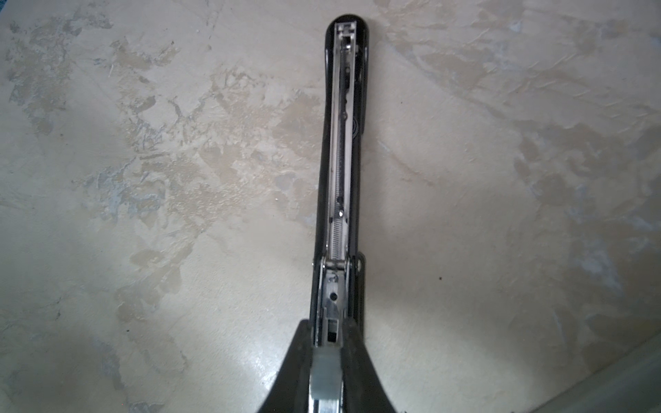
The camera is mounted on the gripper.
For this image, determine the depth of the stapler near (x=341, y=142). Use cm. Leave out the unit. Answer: 14.4
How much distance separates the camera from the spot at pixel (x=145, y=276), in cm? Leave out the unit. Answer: 17.3
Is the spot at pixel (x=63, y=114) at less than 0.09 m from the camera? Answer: No.
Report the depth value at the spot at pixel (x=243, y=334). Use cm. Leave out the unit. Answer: 15.4
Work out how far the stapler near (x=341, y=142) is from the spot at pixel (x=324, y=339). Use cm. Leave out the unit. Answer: 10.5
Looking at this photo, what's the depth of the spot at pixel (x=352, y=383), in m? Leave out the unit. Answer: 0.064
